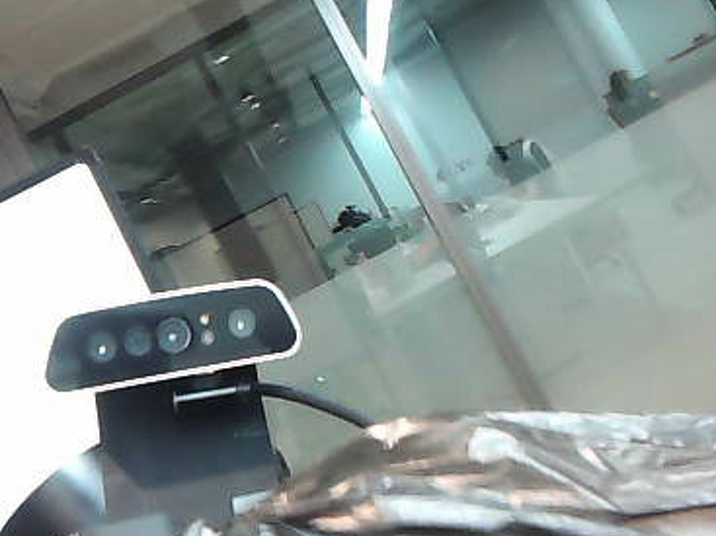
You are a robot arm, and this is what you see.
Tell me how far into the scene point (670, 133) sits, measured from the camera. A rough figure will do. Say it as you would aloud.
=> Two hundred eighty-nine centimetres
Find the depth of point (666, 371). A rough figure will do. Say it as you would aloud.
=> Two hundred ninety-two centimetres
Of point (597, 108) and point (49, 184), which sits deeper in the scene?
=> Point (597, 108)
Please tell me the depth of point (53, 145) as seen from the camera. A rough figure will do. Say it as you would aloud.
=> Three hundred six centimetres
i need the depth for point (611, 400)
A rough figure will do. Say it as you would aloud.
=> Two hundred ninety-three centimetres
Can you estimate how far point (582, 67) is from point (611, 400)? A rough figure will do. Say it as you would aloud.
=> One hundred eleven centimetres
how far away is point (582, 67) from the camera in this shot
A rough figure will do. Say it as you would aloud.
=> Three hundred six centimetres
